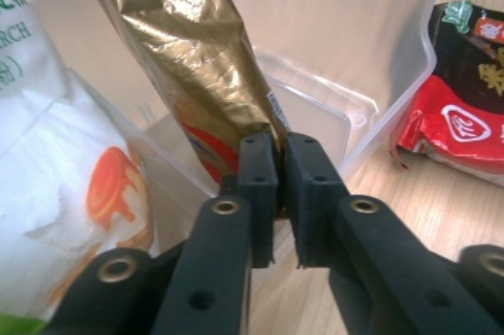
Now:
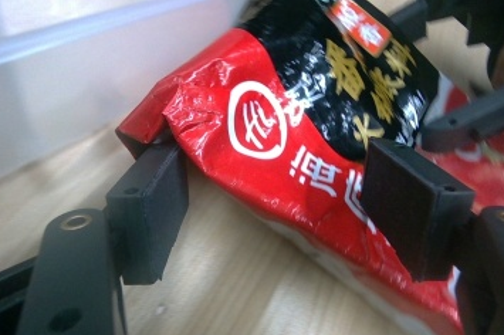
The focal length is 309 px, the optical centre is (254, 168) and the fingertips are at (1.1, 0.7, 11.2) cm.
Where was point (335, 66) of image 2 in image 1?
[490, 80]
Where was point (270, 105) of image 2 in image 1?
[463, 115]
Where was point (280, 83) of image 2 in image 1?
[462, 101]
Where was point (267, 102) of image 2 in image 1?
[461, 114]
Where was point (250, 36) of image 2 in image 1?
[437, 78]
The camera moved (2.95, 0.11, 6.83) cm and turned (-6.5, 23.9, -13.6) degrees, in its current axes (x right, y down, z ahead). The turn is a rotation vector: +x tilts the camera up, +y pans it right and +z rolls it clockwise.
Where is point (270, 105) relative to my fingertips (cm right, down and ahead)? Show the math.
Same point in image 1: (463, 115)
Lens distortion: small
Corrected for the turn = (463, 115) rotated by (6.5, -23.9, 13.6) degrees = (321, 120)
Disparity in x = 321 - 270 = 51 px
Pixels from centre = 321 - 254 = 67 px
Depth = (focal length · move right - pixels from centre · move ahead) / disparity = (309 · 2.95 - 67 · 6.83) / 51 = (911.55 - 457.61) / 51 = 453.94 / 51 = 8.9 cm
Right of the camera = (x - centre x) · depth / focal length = (270 - 254) · 8.9 / 309 = 0.5 cm
Down from the camera = (y - centre y) · depth / focal length = (105 - 168) · 8.9 / 309 = -1.8 cm
Offset = (right, down, depth) - fingertips = (0.5, -1.8, 8.9) - (1.1, 0.7, 11.2) = (-0.6, -2.5, -2.3) cm
If I closed now, would that point be between the fingertips? no
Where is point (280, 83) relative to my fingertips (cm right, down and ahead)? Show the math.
Same point in image 1: (462, 101)
Lens distortion: too large to triangulate
Depth ≈ 10.1 cm
Right of the camera = (x - centre x) · depth / focal length = (280 - 254) · 10.1 / 309 = 0.8 cm
Down from the camera = (y - centre y) · depth / focal length = (83 - 168) · 10.1 / 309 = -2.8 cm
Offset = (right, down, depth) - fingertips = (0.8, -2.8, 10.1) - (1.1, 0.7, 11.2) = (-0.3, -3.5, -1.1) cm
If I closed now, would that point be between the fingertips? no
